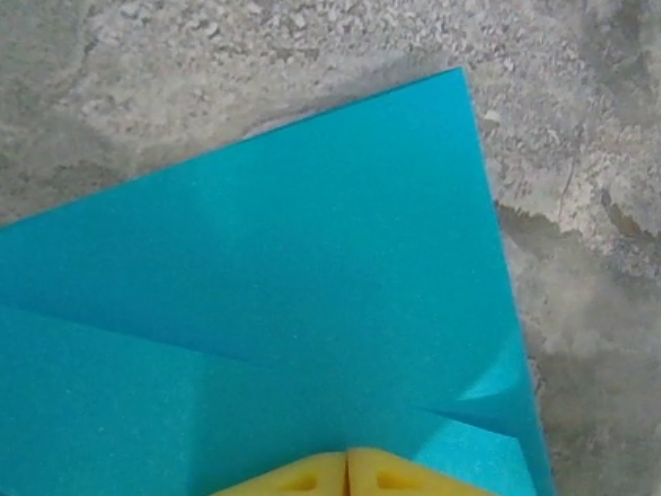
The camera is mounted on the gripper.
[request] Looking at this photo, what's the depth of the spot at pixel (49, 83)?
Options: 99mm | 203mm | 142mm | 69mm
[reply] 69mm
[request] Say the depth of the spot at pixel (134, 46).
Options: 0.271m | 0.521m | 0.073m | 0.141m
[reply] 0.073m
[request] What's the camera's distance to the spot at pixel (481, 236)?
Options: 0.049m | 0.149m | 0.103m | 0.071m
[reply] 0.103m
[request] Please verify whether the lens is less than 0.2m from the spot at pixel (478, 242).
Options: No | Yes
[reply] Yes
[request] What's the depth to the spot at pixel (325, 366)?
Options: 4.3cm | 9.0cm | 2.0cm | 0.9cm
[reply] 9.0cm
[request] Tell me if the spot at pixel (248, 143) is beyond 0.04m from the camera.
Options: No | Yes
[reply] Yes
